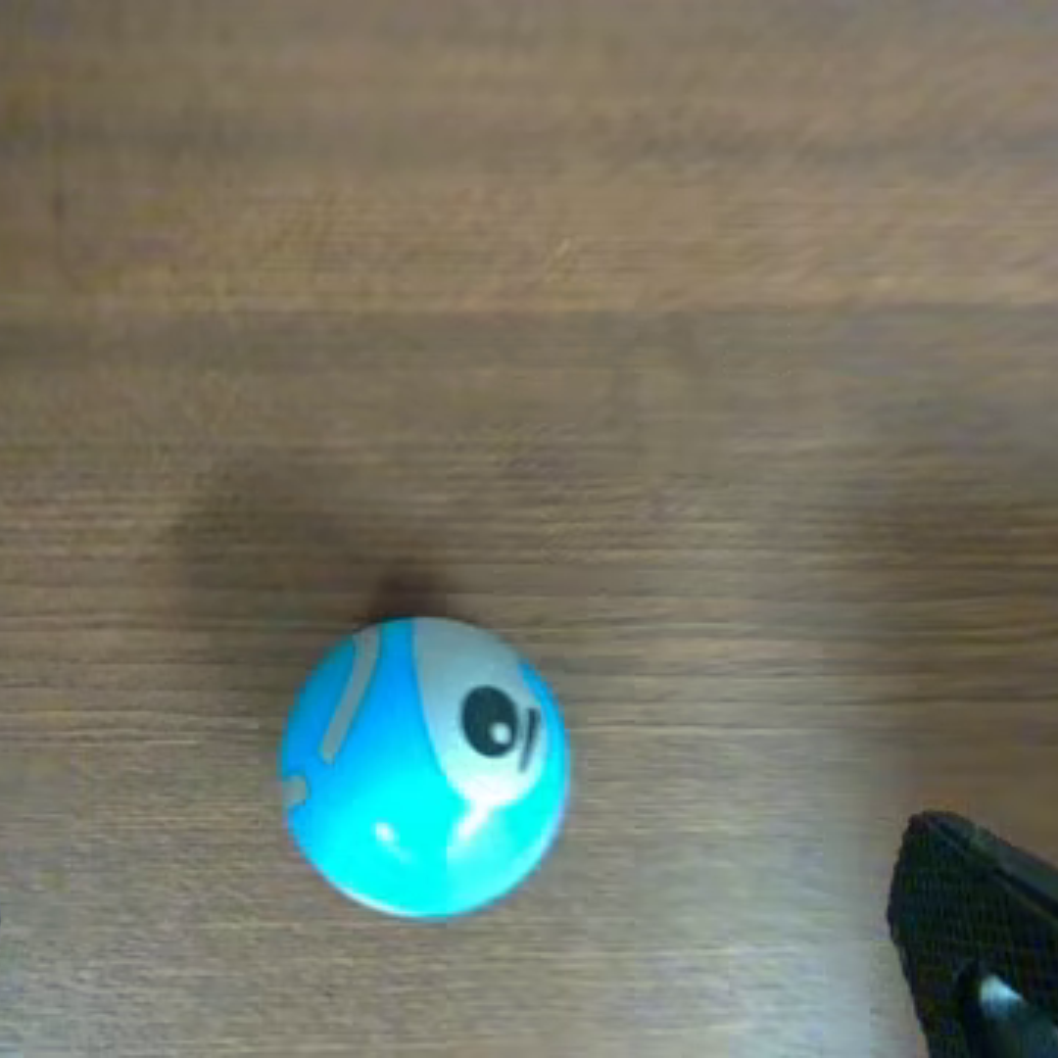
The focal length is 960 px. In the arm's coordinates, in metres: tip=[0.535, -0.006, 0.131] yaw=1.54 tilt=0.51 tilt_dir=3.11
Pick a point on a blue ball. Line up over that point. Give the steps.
Blue ball: pixel (424, 762)
Where the gripper would land: (444, 733)
Offset right in the picture ≈ -0.004 m
Offset up in the picture ≈ -0.005 m
Picture right, in the arm's axes = (cos(yaw), sin(yaw)) = (cos(1.54), sin(1.54)) = (0.031, 1.000)
Picture up, in the arm's axes = (-sin(yaw), cos(yaw)) = (-1.000, 0.031)
Move = offset right × picture right + offset up × picture up = -0.004 × (0.031, 1.000) + (-0.005) × (-1.000, 0.031) = (0.005, -0.004) m
New position = tip + move = (0.535, -0.006) + (0.005, -0.004) = (0.540, -0.010) m
Distance to move = √(0.005² + (-0.004)²) = 0.006 m
Lined up before the move (within 0.02 m)? 0.006 < 0.02, so yes
